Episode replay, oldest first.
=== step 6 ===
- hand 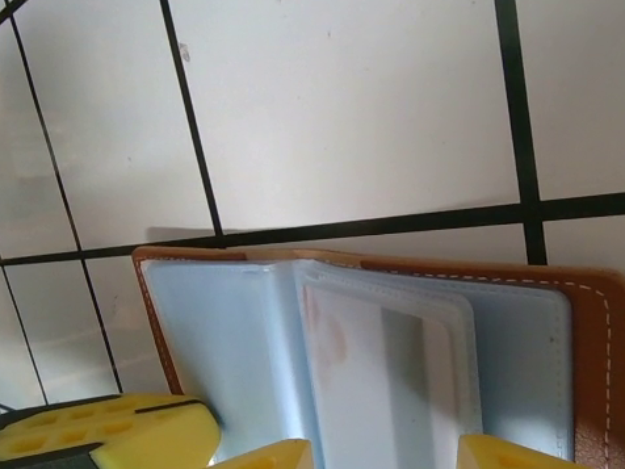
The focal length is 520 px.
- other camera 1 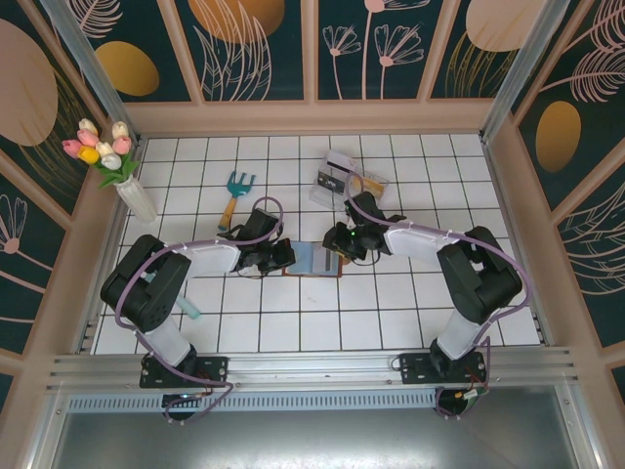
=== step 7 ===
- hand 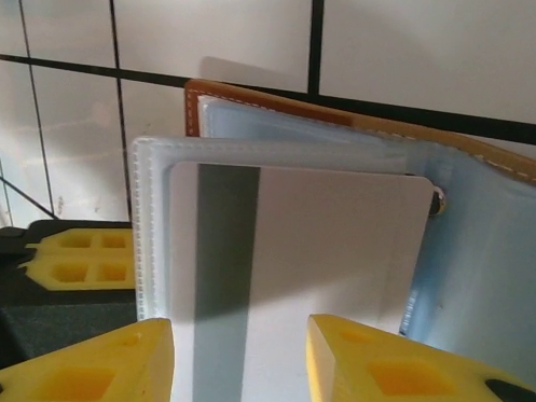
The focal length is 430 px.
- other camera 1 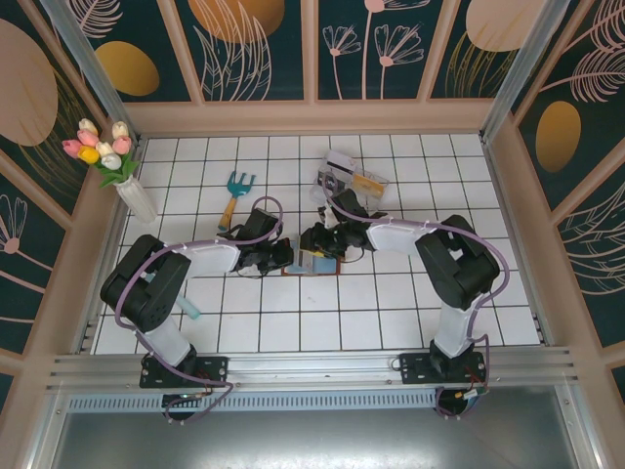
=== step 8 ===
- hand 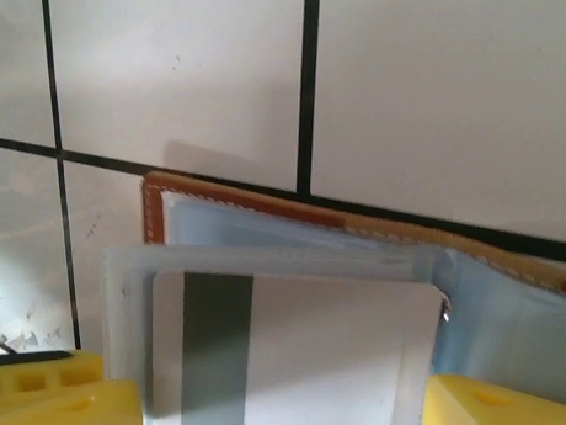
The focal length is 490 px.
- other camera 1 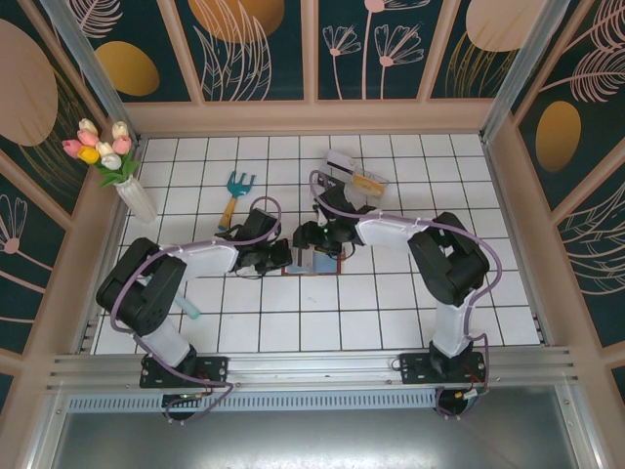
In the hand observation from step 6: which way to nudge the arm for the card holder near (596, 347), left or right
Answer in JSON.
{"estimate": "right"}
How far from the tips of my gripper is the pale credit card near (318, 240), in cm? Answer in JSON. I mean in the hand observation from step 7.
{"estimate_cm": 2.8}
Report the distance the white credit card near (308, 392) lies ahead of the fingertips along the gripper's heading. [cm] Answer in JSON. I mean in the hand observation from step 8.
{"estimate_cm": 0.5}
